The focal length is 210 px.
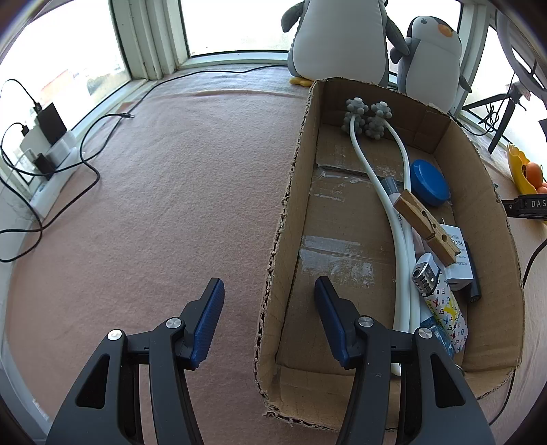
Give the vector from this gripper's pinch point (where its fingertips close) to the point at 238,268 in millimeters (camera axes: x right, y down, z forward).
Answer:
(-21, -7, 10)

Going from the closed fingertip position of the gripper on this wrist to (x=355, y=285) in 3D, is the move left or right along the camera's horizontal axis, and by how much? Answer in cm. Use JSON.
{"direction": "right", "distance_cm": 5.6}

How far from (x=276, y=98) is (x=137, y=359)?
317mm

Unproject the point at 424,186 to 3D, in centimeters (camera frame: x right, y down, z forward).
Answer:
(13.5, -3.6, 14.5)

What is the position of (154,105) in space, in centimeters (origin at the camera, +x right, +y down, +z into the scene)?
(-20.1, -21.3, 28.2)

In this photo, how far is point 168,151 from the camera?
0.208 meters

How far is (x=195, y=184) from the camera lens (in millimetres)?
180

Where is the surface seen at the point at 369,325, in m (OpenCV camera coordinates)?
(0.040, 0.039, 0.071)

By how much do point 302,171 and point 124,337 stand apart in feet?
0.417

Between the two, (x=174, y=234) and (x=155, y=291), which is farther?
(x=174, y=234)

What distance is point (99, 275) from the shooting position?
13.6 cm

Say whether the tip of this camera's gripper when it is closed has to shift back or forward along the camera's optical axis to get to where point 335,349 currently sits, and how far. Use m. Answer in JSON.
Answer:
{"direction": "back", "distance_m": 0.057}

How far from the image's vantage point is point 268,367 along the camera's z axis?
3.10 inches

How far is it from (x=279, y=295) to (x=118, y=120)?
401mm

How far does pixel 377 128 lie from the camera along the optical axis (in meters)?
0.183

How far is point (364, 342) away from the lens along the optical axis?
0.065 m

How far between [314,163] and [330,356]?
0.153 meters

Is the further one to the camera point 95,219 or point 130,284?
point 95,219

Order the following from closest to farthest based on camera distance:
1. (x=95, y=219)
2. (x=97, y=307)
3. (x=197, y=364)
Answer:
(x=197, y=364) < (x=97, y=307) < (x=95, y=219)

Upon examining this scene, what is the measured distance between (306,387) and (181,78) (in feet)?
1.756

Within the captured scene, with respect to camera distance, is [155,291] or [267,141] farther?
[267,141]

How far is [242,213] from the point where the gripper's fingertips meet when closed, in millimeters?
59

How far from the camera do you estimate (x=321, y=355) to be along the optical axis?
0.106m

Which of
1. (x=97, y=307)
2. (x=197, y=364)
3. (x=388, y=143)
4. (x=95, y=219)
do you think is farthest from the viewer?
(x=388, y=143)

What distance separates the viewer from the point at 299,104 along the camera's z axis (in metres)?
0.251

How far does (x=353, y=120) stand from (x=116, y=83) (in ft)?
1.698

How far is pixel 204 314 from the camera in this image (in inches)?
3.32
